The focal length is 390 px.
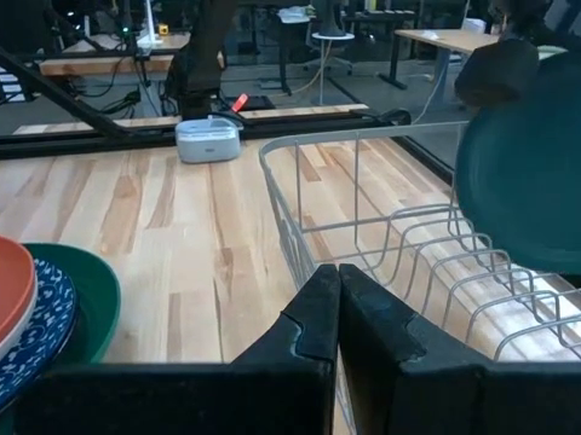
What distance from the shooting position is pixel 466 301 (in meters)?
0.38

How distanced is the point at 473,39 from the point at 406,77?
4.921ft

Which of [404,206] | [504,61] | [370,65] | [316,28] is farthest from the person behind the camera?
[370,65]

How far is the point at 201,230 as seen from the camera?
0.50 m

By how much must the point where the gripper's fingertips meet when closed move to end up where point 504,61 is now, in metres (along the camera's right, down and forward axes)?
(0.136, -0.130, 0.163)

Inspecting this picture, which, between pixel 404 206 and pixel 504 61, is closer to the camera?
pixel 504 61

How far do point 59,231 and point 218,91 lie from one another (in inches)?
14.54

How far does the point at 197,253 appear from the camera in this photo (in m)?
0.46

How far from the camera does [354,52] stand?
4.95 metres

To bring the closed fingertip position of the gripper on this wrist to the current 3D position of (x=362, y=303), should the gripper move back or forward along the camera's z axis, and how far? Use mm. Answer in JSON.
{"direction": "back", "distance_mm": 29}

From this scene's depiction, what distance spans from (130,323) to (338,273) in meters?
0.32

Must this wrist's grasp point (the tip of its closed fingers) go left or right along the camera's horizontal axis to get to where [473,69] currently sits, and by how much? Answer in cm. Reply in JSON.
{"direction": "right", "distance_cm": 12.4}

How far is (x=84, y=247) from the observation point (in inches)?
18.50

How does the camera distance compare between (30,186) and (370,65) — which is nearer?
(30,186)

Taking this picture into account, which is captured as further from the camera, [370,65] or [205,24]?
[370,65]

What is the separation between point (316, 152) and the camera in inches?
28.30

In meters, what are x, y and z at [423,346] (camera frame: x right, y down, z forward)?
(0.021, 0.021, 0.062)

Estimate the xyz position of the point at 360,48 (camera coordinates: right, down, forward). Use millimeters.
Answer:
(887, -2143, 4936)

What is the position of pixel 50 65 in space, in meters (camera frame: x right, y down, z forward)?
(-1.047, -0.664, 1.764)

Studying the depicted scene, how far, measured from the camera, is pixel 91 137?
742 mm

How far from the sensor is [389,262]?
43.3 centimetres

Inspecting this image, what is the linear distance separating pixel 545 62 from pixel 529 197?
0.12 metres

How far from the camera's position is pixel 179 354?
0.33 meters

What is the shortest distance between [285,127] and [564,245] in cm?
56.4

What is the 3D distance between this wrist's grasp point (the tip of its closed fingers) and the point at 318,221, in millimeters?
406

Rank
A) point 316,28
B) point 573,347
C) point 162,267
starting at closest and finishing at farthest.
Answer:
1. point 573,347
2. point 162,267
3. point 316,28

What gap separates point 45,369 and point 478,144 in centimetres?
40.5
